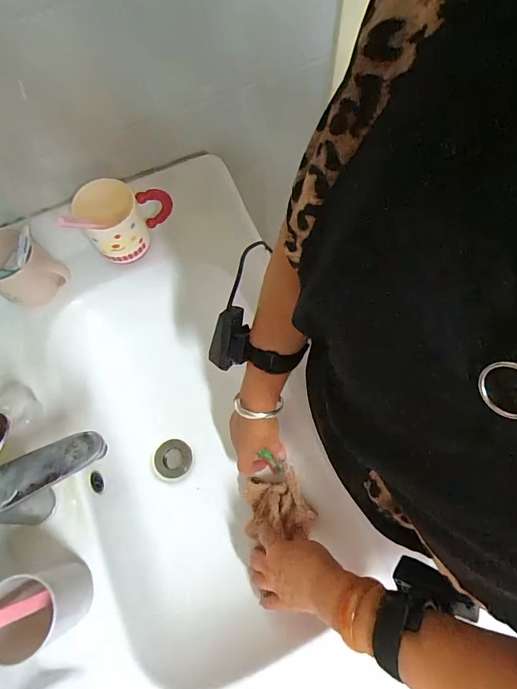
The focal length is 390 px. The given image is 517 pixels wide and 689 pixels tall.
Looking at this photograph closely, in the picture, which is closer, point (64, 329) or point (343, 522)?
point (343, 522)

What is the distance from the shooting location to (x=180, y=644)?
1.583 feet

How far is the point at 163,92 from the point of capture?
1.825ft

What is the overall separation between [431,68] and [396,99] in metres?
0.021

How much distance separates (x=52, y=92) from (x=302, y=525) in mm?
634

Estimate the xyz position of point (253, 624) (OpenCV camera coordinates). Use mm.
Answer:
(-7, 373, 519)

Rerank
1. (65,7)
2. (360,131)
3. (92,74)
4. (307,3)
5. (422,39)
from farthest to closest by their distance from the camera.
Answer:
(307,3), (92,74), (65,7), (360,131), (422,39)

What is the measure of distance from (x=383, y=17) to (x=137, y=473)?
2.034 ft

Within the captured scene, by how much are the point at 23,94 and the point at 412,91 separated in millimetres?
498

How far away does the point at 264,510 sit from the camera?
21.53 inches

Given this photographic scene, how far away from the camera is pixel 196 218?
0.644 meters

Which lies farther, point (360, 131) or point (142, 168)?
point (142, 168)

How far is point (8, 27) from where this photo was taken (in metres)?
0.404

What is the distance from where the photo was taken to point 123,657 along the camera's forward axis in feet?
1.474

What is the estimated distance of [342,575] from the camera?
0.374 meters

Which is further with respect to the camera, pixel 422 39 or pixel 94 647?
pixel 94 647

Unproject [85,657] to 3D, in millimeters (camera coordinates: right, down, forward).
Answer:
(-193, 350, 436)

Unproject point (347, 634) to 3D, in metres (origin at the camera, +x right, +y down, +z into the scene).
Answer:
(0.080, 0.261, 0.351)

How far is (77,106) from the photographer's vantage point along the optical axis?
51.4 cm

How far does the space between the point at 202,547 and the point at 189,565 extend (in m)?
0.031

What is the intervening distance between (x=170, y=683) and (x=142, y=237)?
0.559 meters

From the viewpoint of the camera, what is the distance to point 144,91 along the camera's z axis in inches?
21.21

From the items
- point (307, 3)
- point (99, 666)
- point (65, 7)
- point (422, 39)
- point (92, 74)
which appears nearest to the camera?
point (422, 39)
